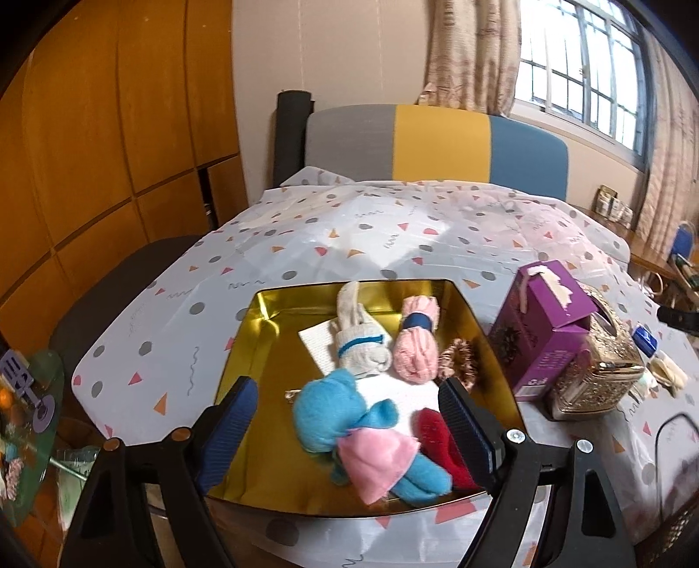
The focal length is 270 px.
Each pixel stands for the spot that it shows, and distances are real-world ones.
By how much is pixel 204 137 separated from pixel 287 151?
1.395 ft

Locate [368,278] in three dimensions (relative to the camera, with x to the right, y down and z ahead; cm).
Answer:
(3.6, -4.4, 43.6)

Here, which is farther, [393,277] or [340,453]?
[393,277]

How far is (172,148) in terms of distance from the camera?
2.601 feet

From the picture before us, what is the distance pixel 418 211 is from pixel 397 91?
0.787 meters

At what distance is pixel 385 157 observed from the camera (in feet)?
2.990

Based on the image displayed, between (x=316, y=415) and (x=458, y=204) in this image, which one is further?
(x=458, y=204)

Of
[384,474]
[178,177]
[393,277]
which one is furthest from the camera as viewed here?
[178,177]

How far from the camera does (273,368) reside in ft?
1.014

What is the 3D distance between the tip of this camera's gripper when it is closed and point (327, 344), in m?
0.195

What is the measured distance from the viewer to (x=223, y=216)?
1227 mm

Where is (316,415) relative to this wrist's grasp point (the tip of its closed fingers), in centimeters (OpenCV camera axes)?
(-2.3, 5.1, 6.5)

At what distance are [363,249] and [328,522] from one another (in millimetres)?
440

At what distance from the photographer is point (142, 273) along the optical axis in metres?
0.545

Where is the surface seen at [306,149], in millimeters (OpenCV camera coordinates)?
(-168, -657, 986)

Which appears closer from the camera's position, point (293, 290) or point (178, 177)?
point (293, 290)

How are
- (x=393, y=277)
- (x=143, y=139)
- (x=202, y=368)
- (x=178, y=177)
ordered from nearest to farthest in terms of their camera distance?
1. (x=202, y=368)
2. (x=393, y=277)
3. (x=143, y=139)
4. (x=178, y=177)

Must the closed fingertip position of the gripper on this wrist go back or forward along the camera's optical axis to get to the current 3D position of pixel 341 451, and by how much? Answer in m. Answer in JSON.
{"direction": "forward", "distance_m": 0.061}

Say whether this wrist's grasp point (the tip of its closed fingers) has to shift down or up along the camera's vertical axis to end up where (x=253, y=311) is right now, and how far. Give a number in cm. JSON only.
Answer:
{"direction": "up", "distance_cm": 2.7}

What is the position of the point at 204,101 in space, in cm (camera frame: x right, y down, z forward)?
(-67.2, -96.2, 85.4)

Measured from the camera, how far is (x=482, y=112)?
81.9cm

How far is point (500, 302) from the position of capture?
39.6cm

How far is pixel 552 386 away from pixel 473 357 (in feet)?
0.359

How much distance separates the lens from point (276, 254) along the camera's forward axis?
51.0 cm

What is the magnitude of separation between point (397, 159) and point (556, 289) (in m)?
0.882

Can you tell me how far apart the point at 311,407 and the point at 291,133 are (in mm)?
1196

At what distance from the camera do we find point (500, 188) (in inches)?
30.66
